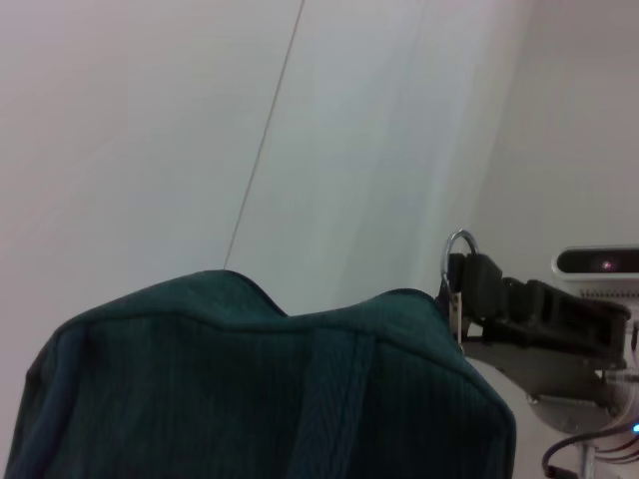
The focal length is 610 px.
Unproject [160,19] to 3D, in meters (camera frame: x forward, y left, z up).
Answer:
(0.487, 0.121, 0.177)

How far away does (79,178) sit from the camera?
0.459 metres

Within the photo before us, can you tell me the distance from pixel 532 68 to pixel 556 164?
0.248m

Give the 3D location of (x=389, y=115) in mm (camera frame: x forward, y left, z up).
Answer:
(920, -116, 192)

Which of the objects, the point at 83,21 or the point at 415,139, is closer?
the point at 83,21

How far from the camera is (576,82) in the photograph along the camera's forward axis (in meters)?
1.470

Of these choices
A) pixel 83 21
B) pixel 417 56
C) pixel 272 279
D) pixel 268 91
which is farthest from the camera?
pixel 417 56

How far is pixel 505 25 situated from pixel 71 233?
1135 millimetres

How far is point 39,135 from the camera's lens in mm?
421

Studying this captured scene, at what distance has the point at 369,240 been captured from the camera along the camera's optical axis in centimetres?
98.3

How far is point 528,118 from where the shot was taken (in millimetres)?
1504

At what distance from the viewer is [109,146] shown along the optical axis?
475 mm

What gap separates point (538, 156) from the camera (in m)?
1.488

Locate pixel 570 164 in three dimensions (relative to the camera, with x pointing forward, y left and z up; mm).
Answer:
(1462, -613, 186)

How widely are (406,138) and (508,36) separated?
0.536 meters

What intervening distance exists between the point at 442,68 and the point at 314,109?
428mm

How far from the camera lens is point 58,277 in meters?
0.466

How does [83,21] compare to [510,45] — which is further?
[510,45]

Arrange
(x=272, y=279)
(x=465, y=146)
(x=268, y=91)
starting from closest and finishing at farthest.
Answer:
1. (x=268, y=91)
2. (x=272, y=279)
3. (x=465, y=146)

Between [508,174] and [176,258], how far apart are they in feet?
3.702

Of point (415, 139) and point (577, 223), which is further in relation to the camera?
point (577, 223)

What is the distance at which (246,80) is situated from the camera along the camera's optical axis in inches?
23.65

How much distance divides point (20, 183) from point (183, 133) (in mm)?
159
